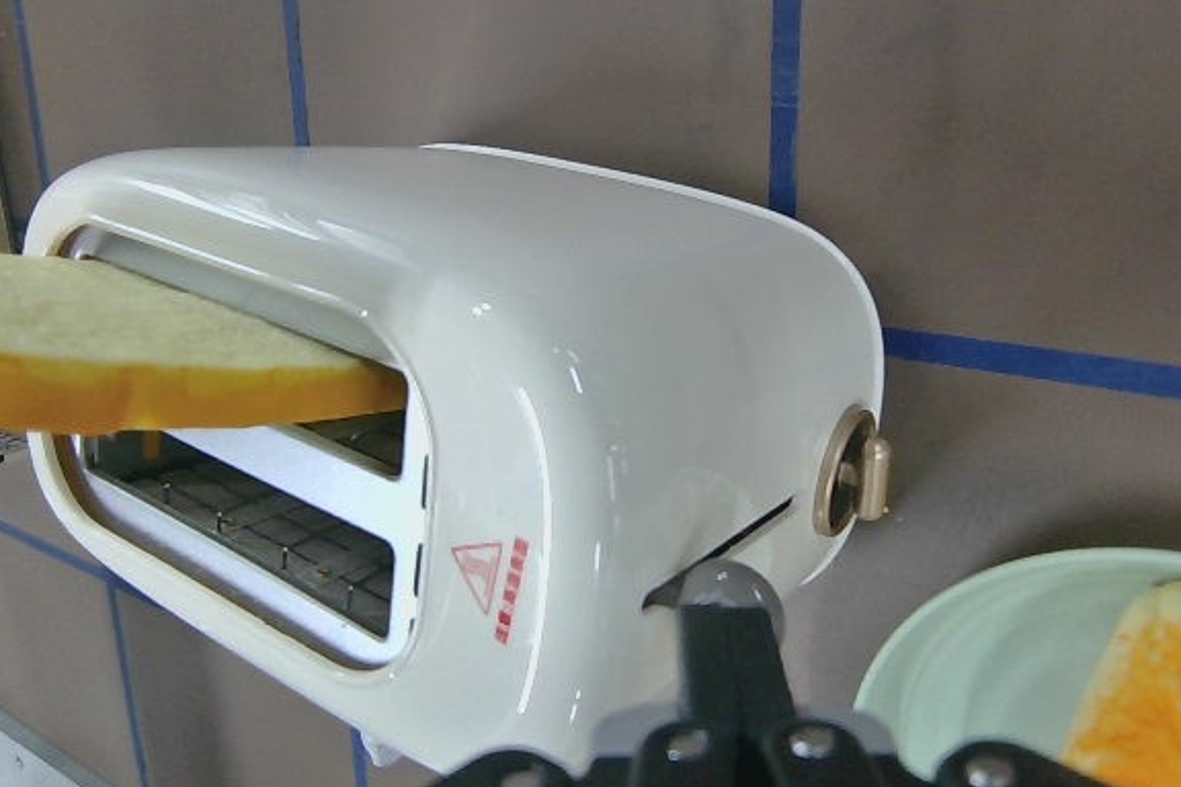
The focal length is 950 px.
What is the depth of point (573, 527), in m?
0.18
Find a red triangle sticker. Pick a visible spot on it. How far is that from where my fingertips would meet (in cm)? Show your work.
Where the fingertips would meet: at (724, 671), depth ~ 16.0 cm
Red triangle sticker: at (476, 558), depth ~ 19.9 cm
Ahead = object depth - fingertip depth = 19.9 - 16.0 = 3.9 cm
Right of the fingertips ~ -4.9 cm
Down from the fingertips ~ -0.9 cm
Straight-line distance = sqrt(ahead**2 + right**2 + down**2) = sqrt(3.9**2 + (-4.9)**2 + (-0.9)**2) = 6.3 cm
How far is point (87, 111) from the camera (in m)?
0.54
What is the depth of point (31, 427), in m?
0.17
